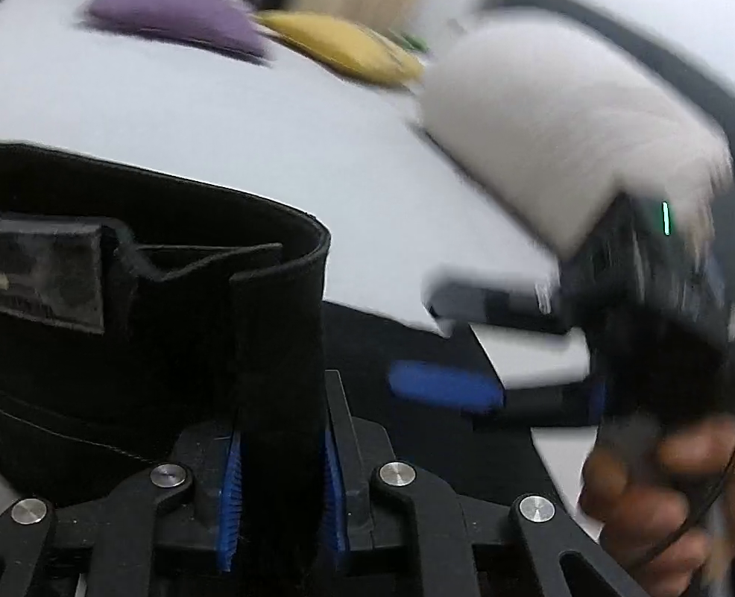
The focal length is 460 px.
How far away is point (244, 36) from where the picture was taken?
102.6 cm

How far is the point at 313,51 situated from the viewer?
1.28m

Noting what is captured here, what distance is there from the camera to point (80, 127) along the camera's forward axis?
1.721 feet

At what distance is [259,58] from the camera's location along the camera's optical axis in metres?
1.11

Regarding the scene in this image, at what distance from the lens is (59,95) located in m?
0.56

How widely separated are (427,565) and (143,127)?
69.8 cm

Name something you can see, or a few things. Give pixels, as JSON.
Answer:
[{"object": "white bed", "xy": [161, 107]}, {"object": "black pants", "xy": [117, 324]}]

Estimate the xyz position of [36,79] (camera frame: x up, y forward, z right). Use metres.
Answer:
(0.379, 0.575, -0.557)

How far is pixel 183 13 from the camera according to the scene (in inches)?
36.51

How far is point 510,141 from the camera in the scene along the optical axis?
939 mm

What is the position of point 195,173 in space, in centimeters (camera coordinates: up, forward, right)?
(16.6, 56.5, -22.5)

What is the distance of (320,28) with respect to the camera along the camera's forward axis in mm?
1268
